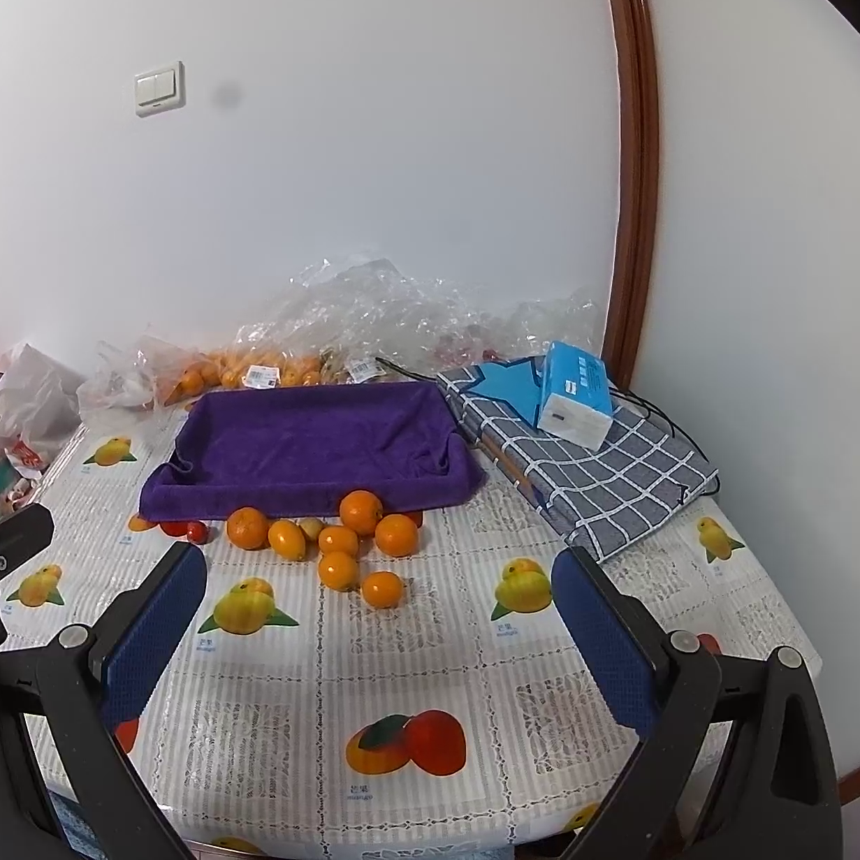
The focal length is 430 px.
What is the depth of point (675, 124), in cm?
44.3
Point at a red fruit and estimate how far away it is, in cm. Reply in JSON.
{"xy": [194, 530], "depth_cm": 39.5}
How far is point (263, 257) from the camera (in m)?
0.653
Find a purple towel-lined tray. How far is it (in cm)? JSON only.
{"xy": [279, 451], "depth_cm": 51.9}
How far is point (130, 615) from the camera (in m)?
0.073
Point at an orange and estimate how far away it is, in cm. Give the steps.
Pixel: (361, 511)
Opposite edges: (341, 501), (379, 520)
Apparent size = sqrt((379 - 341)**2 + (520 - 501)**2) = 42 px
Actual size ~ 4.0 cm
Depth = focal length * actual size / apparent size = 430 * 4.0 / 42 = 41.0 cm
